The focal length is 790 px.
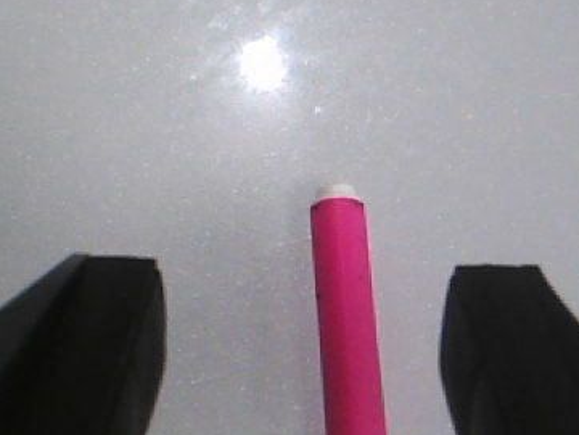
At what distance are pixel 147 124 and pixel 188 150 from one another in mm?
16

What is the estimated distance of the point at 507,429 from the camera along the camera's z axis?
0.270 feet

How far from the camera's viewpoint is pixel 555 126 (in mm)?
238

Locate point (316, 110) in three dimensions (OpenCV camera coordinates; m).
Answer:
(0.008, -0.033, 0.241)

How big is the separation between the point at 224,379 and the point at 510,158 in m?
0.105

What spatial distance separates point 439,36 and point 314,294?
0.092 meters

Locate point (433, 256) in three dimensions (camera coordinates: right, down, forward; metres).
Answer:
(0.041, 0.011, 0.227)

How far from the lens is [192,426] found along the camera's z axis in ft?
0.706

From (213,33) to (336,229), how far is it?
3.18 inches

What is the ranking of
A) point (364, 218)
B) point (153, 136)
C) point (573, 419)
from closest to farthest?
point (573, 419) < point (364, 218) < point (153, 136)

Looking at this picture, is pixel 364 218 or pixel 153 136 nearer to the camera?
pixel 364 218

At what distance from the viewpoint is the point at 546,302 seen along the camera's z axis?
103 millimetres

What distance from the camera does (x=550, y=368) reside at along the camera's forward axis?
9.1cm

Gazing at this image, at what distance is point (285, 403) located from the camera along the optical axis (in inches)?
8.51

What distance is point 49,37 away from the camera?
0.820ft

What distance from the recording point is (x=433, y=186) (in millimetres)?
233

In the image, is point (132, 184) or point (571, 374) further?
point (132, 184)

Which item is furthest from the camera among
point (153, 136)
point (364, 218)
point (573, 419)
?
point (153, 136)

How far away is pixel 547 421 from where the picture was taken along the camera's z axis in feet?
0.271

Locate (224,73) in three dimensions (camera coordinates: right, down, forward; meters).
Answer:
(-0.021, -0.045, 0.245)

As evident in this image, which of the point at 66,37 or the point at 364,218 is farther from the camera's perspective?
the point at 66,37

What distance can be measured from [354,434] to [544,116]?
111 mm

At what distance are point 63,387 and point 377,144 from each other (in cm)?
16.3
